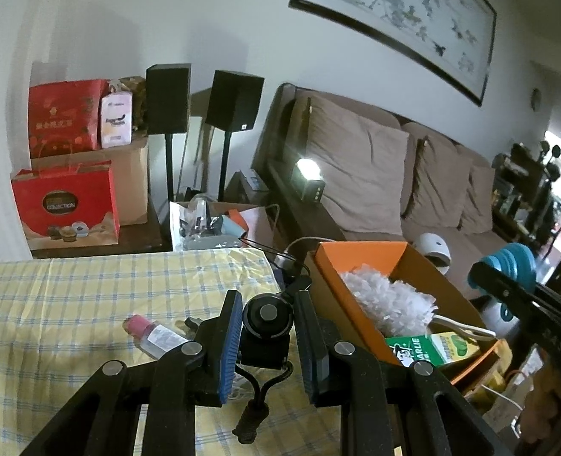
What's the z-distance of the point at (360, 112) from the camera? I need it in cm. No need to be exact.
I'd estimate 106 centimetres.
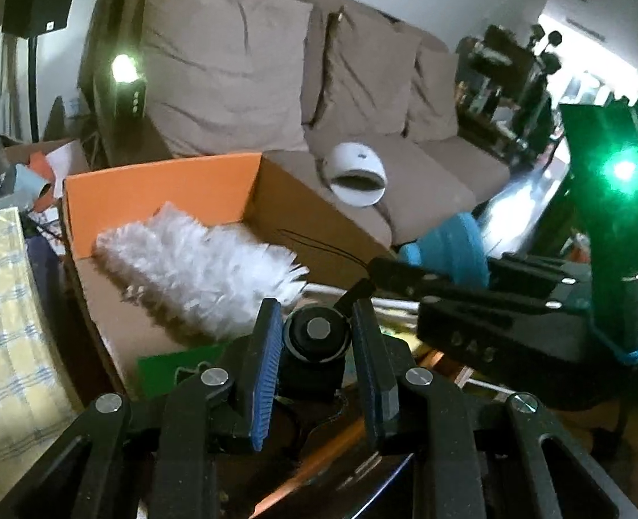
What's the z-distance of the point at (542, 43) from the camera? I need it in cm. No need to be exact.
I'd estimate 276 centimetres.
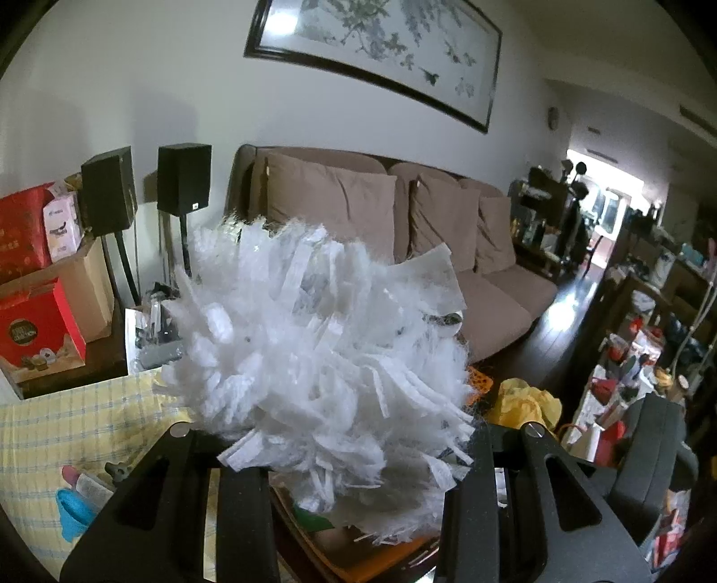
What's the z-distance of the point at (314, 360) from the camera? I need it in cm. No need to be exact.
I'd estimate 7 centimetres.
